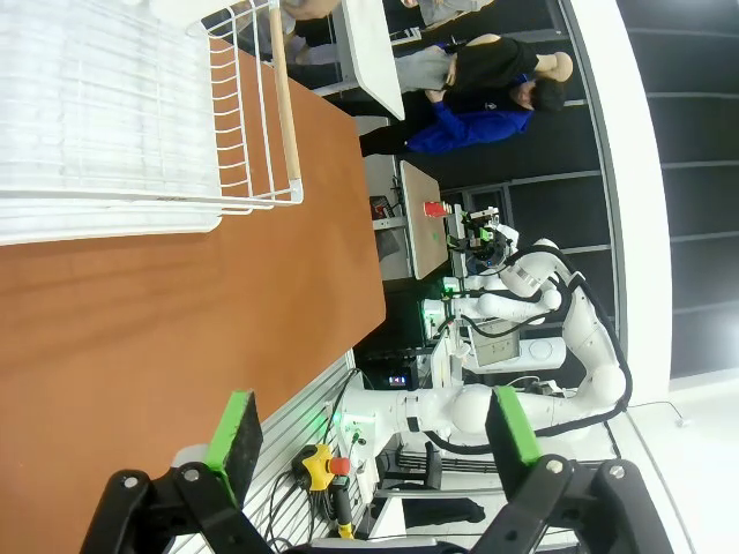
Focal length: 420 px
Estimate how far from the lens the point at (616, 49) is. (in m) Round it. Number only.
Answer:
3.5
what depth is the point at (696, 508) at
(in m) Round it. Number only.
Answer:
2.1
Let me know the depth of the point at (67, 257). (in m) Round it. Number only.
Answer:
0.3
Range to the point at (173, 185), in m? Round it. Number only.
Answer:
0.5
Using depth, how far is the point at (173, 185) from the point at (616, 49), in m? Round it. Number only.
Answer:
4.9
